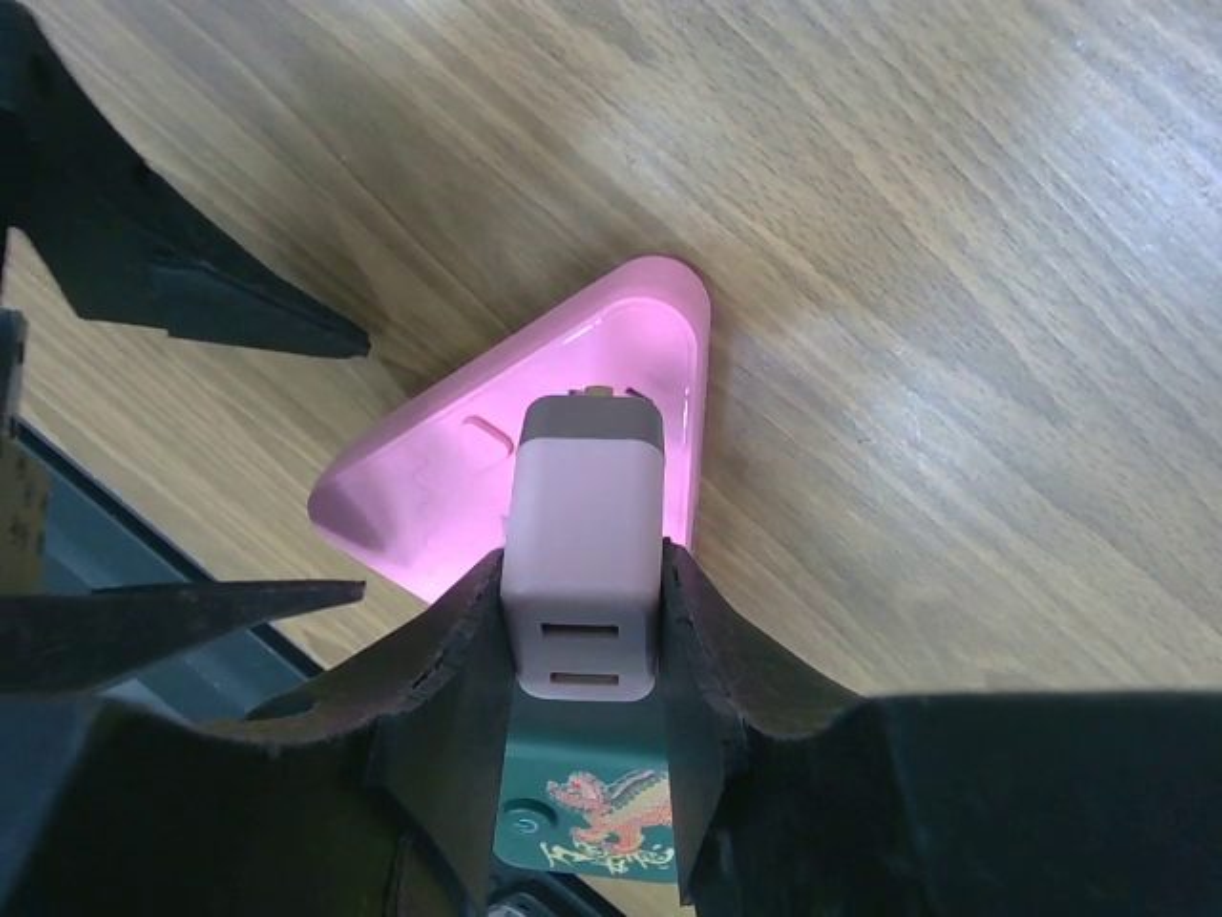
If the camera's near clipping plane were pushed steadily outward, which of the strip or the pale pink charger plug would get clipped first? the pale pink charger plug
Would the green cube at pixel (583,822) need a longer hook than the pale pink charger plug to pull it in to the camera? yes
